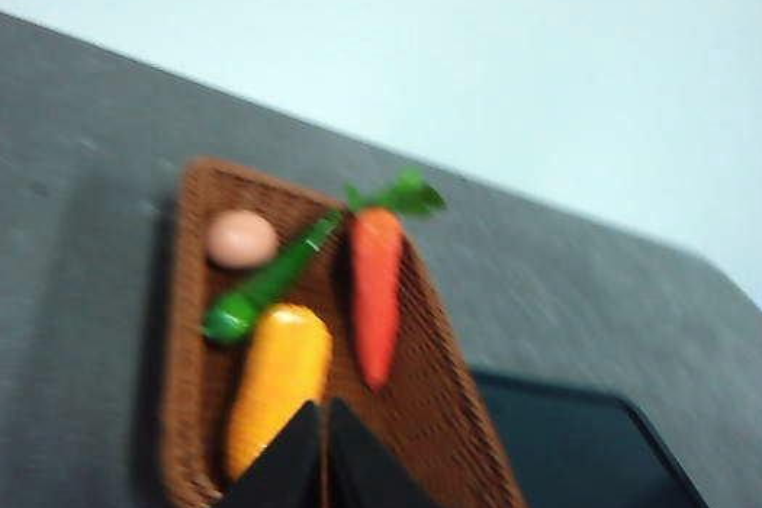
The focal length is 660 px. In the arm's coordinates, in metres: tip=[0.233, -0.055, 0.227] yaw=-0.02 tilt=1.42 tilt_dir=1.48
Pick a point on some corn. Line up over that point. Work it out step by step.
Corn: at (275, 382)
Going straight down, the gripper lands: below the picture
Gap right in the picture ≈ 0.035 m
Gap up in the picture ≈ 0.183 m
Picture right, in the arm's axes = (cos(yaw), sin(yaw)) = (cos(-0.02), sin(-0.02)) = (1.000, -0.020)
Picture up, in the arm's axes = (-sin(yaw), cos(yaw)) = (0.020, 1.000)
Move = gap right · picture right + gap up · picture up = 0.035 · (1.000, -0.020) + 0.183 · (0.020, 1.000) = (0.039, 0.182) m
Goal = tip + move = (0.233, -0.055) + (0.039, 0.182) = (0.272, 0.127) m
Length of the move = √(0.039² + 0.182²) = 0.186 m
Lined up already (within 0.02 m)? 0.186 ≥ 0.02, so no
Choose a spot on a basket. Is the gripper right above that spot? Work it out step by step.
Basket: at (437, 412)
Going straight down, the gripper lands: below the picture
Gap right in the picture ≈ 0.149 m
Gap up in the picture ≈ 0.221 m
Picture right, in the arm's axes = (cos(yaw), sin(yaw)) = (cos(-0.02), sin(-0.02)) = (1.000, -0.020)
Picture up, in the arm's axes = (-sin(yaw), cos(yaw)) = (0.020, 1.000)
Move = gap right · picture right + gap up · picture up = 0.149 · (1.000, -0.020) + 0.221 · (0.020, 1.000) = (0.153, 0.218) m
Goal = tip + move = (0.233, -0.055) + (0.153, 0.218) = (0.386, 0.163) m
Length of the move = √(0.153² + 0.218²) = 0.266 m
Lined up (within 0.02 m)? 0.266 ≥ 0.02, so no
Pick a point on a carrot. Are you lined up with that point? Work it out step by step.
Carrot: at (375, 291)
Going straight down, the gripper lands: below the picture
Gap right in the picture ≈ 0.104 m
Gap up in the picture ≈ 0.312 m
Picture right, in the arm's axes = (cos(yaw), sin(yaw)) = (cos(-0.02), sin(-0.02)) = (1.000, -0.020)
Picture up, in the arm's axes = (-sin(yaw), cos(yaw)) = (0.020, 1.000)
Move = gap right · picture right + gap up · picture up = 0.104 · (1.000, -0.020) + 0.312 · (0.020, 1.000) = (0.110, 0.310) m
Goal = tip + move = (0.233, -0.055) + (0.110, 0.310) = (0.343, 0.255) m
Length of the move = √(0.110² + 0.310²) = 0.329 m
Lined up (within 0.02 m)? 0.329 ≥ 0.02, so no
